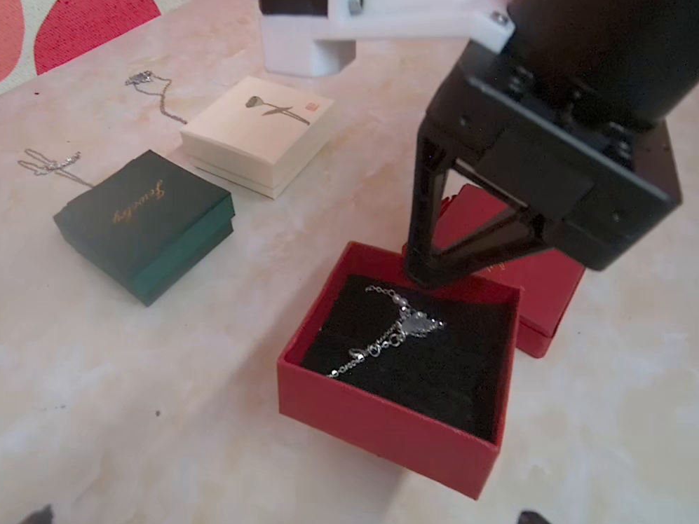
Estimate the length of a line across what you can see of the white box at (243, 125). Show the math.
Physical size ≈ 9.3 cm
Endpoints: (204, 110), (314, 154)
Apparent size = √((314 − 204)² + (154 − 110)²) = 118 px
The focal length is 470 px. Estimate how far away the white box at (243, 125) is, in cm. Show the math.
Distance from the camera = focal length × physical size ÷ apparent size = 470 × 9.3 ÷ 118 = 37.0 cm
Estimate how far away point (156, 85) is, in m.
0.482
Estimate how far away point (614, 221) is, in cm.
11.6
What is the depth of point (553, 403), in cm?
23.7
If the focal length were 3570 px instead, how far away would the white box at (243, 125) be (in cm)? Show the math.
Distance from the camera = focal length × physical size ÷ apparent size = 3570 × 9.3 ÷ 118 = 281.4 cm
